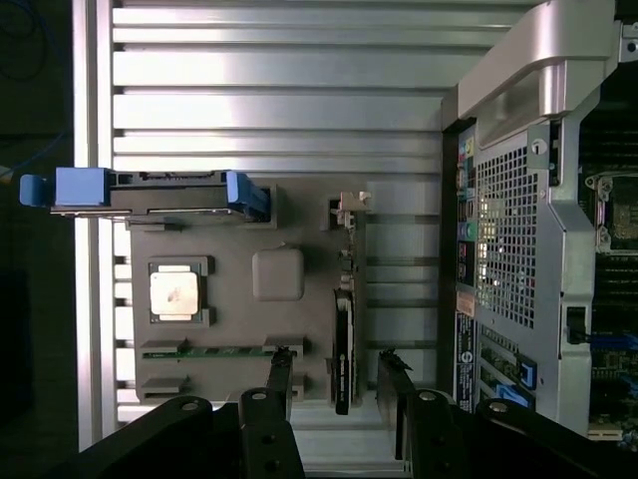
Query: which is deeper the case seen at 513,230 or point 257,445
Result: The case seen at 513,230.
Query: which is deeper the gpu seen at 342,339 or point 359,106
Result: Point 359,106.
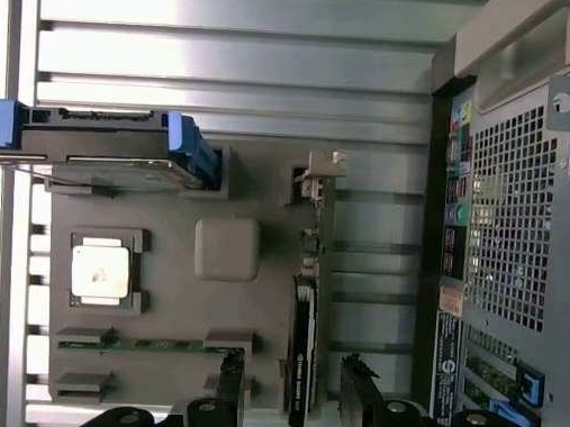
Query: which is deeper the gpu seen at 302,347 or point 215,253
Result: The gpu seen at 302,347.
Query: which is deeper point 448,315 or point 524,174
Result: Point 448,315.
